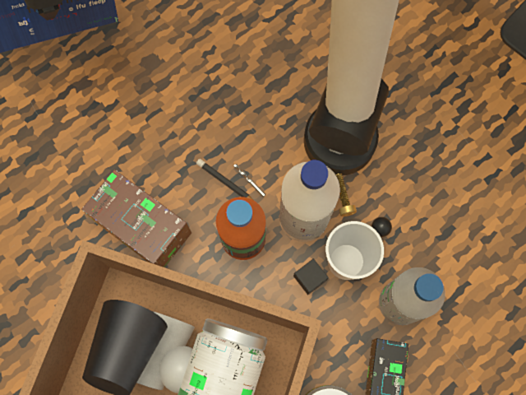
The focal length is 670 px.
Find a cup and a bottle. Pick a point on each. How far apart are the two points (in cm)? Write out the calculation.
Cup: pixel (354, 250), depth ~ 91.3 cm
Bottle: pixel (412, 296), depth ~ 76.3 cm
Offset in the image plane ~ 6.1 cm
Depth offset = 91.3 - 76.3 = 15.0 cm
Distance = sqrt(offset in the image plane**2 + depth offset**2) = sqrt(6.1**2 + 15.0**2) = 16.2 cm
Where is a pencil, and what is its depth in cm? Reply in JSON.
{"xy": [223, 178], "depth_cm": 93.5}
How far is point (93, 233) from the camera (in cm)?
92.4
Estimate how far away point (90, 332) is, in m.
0.89
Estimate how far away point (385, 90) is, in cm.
83.6
